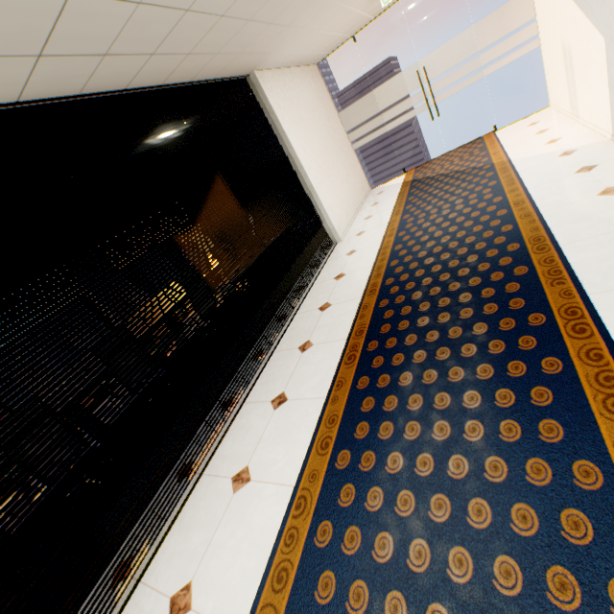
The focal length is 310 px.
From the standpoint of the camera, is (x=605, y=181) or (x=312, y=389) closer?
(x=312, y=389)

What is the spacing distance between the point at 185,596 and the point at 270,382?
5.71ft

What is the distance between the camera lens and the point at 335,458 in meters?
2.12

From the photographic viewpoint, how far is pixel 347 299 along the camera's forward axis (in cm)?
388

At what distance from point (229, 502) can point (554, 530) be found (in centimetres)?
197

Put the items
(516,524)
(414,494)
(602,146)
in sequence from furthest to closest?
(602,146)
(414,494)
(516,524)

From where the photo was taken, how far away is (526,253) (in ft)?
9.24

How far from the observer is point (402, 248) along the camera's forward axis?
423 cm

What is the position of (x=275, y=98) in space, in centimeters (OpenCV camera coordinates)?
(-51, -342, 503)

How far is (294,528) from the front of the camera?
6.15 feet

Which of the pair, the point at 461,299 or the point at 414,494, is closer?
the point at 414,494

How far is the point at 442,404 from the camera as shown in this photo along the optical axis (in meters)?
2.03

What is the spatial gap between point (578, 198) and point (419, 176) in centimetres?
401

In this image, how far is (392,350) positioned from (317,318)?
139 cm

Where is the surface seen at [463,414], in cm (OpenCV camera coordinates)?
(97, 67, 190)

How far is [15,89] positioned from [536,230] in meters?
4.36

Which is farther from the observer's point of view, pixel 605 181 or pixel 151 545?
pixel 605 181

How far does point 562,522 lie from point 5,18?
3.53m

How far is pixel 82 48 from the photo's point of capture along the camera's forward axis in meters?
2.06

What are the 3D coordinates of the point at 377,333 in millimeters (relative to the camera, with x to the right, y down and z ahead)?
(689, 258, 3000)

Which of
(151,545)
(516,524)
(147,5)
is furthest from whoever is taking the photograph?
(151,545)

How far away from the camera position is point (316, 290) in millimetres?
4629

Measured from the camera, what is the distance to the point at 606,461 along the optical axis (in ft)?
4.55
